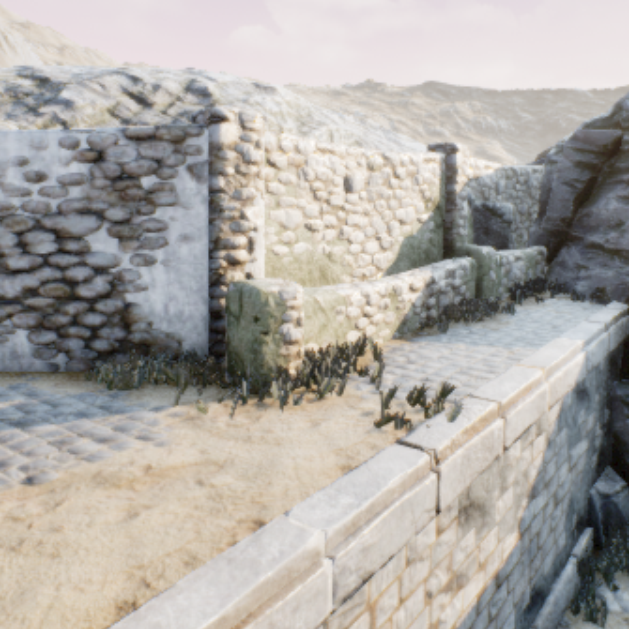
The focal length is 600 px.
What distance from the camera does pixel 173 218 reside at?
7.30 metres

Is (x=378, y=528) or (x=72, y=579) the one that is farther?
(x=378, y=528)

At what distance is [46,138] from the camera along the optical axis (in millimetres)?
7236

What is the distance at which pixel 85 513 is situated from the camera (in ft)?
14.9

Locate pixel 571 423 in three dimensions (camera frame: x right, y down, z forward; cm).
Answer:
(361, 149, 841)

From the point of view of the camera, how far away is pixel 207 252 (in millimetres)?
7353

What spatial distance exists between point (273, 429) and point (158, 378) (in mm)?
2126

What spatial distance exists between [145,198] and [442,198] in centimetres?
640

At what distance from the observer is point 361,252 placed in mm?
9708

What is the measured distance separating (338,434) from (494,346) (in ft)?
12.8

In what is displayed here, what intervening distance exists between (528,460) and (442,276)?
13.0ft

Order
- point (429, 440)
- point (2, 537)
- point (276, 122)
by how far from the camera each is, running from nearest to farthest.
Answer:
1. point (2, 537)
2. point (429, 440)
3. point (276, 122)

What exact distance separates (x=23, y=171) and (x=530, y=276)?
10.7m

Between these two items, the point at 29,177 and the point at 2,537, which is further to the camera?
the point at 29,177

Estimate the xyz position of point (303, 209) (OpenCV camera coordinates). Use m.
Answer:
(-0.14, -1.52, 8.45)

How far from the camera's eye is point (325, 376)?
274 inches

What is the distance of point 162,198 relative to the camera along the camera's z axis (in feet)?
23.8

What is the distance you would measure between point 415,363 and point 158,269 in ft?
11.4

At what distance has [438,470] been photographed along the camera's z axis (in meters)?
5.04

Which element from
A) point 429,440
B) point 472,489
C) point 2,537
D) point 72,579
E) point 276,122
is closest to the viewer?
point 72,579

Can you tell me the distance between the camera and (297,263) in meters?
8.52

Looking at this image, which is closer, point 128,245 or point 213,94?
point 128,245

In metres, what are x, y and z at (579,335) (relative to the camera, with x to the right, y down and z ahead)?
(3.98, 0.29, 8.83)
